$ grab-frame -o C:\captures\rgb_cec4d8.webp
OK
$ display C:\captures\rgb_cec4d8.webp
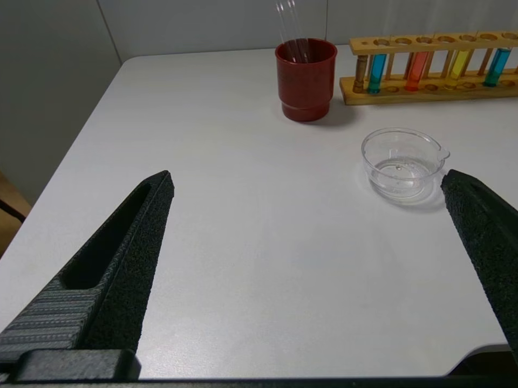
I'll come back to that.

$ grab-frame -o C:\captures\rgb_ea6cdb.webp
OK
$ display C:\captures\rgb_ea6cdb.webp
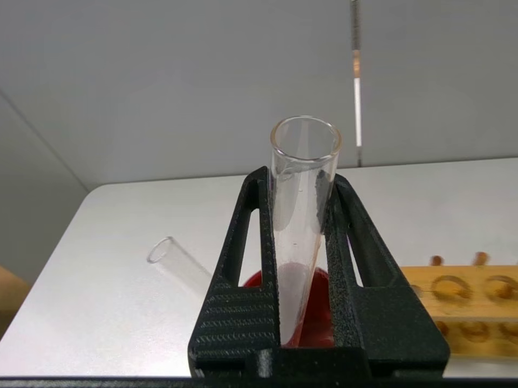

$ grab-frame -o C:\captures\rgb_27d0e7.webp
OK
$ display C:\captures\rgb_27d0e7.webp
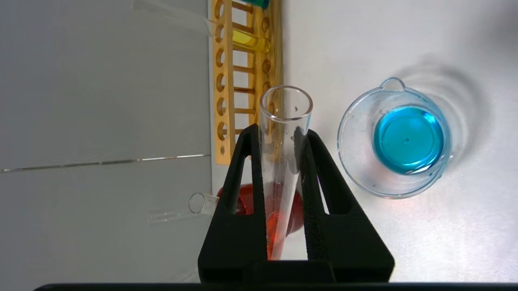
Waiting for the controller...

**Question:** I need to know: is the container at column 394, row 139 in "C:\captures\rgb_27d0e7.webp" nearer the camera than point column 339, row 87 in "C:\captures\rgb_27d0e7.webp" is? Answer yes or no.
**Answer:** yes

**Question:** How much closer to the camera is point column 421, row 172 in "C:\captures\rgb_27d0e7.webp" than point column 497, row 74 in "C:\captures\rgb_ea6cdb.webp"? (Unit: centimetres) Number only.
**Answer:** 9.4

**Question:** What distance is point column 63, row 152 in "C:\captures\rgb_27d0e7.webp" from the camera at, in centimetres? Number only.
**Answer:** 39.1

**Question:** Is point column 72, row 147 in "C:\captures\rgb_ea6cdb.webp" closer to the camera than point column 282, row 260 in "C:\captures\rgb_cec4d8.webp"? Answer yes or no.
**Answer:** no

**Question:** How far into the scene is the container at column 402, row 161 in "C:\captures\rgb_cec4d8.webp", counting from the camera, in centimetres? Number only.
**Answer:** 40.1

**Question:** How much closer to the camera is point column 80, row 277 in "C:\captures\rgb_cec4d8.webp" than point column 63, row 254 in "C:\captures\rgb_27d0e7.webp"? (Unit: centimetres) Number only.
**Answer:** 31.5

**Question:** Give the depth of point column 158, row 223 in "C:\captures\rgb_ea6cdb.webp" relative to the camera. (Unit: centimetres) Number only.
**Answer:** 44.6

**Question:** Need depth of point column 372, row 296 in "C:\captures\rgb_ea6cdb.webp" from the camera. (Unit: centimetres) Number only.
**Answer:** 7.8

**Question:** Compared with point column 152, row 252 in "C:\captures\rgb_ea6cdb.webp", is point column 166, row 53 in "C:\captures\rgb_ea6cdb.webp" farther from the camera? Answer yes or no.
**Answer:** no

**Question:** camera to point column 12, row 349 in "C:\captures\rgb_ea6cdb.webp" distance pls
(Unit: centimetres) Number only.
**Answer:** 37.3

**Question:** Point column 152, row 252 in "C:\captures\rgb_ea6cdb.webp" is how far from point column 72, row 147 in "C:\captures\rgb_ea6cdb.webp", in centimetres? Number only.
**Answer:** 19.1

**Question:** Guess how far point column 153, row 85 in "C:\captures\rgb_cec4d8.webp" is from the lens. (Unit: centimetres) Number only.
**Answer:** 58.2

